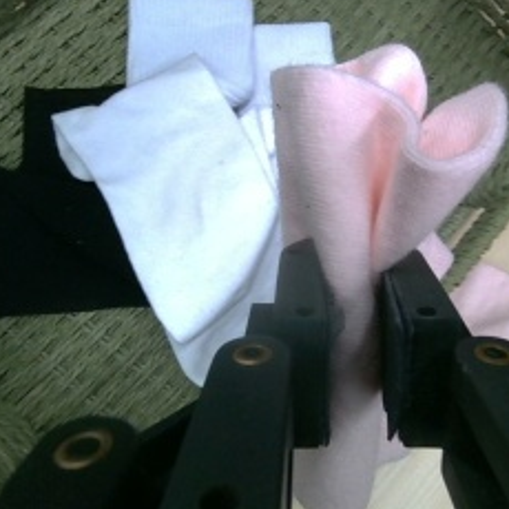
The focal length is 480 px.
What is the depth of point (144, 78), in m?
0.265
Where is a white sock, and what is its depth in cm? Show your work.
Pixel: (182, 23)
Edges: (128, 43), (252, 51)
Size in pixels = sqrt((252 - 128)^2 + (51 - 43)^2) = 124 px
Actual size ≈ 6.9 cm
Distance from the camera = focal length * actual size / size in pixels = 480 * 6.9 / 124 = 26.7 cm
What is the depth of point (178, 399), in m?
0.264
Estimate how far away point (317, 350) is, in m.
0.075
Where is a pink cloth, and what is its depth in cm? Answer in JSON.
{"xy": [341, 129], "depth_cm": 7.9}
